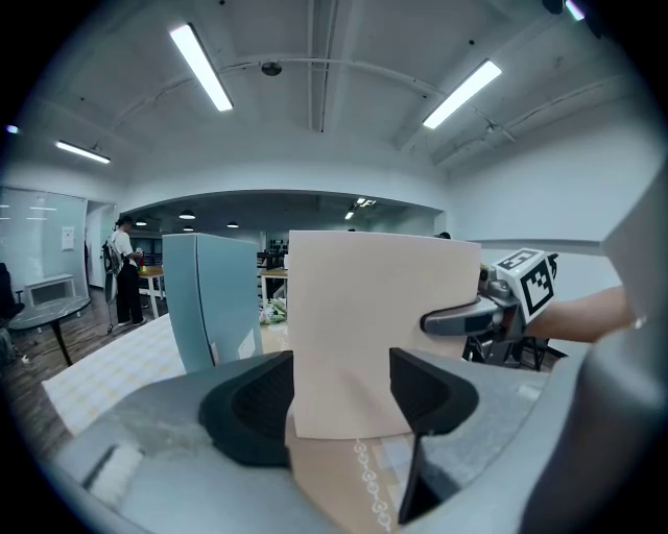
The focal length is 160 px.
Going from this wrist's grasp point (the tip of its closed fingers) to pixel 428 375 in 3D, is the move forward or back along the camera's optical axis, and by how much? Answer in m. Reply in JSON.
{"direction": "back", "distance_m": 0.049}

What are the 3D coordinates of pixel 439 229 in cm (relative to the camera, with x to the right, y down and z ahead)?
(213.6, -89.1, 300.3)

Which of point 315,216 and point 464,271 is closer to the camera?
point 464,271

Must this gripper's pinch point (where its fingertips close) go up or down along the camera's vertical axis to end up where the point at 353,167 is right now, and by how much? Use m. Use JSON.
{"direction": "up", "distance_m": 1.926}

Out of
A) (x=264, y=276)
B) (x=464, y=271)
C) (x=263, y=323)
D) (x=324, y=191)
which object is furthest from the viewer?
(x=324, y=191)

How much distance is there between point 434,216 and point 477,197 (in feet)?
3.594

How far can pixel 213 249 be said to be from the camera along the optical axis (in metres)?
0.177

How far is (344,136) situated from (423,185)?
178.7 centimetres

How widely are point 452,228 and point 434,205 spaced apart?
0.601 m

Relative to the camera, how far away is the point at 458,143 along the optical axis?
1.931 meters

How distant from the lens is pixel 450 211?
2794 millimetres

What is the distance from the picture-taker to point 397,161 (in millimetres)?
2597

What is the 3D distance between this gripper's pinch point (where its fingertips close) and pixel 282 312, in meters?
0.573

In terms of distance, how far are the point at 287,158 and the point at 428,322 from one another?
3.180 metres

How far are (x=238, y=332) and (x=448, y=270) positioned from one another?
13.54 inches

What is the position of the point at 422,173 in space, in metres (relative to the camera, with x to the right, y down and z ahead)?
(1.653, -1.980, 2.678)

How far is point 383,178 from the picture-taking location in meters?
2.615

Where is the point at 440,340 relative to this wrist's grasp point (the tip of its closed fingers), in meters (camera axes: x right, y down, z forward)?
(0.116, 0.032, 0.056)

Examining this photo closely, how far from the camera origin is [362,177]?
8.442 feet

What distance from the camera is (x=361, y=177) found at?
2.571m

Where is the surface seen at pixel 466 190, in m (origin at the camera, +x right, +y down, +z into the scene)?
(2.387, -1.545, 2.330)

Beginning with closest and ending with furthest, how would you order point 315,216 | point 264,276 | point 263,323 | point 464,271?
1. point 464,271
2. point 263,323
3. point 264,276
4. point 315,216

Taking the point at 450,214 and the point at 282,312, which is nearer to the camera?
the point at 282,312

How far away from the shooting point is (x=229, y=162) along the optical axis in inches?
86.34

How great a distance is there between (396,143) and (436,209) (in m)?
1.565

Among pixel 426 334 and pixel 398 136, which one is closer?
pixel 426 334

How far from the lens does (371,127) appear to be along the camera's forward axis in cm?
230.0
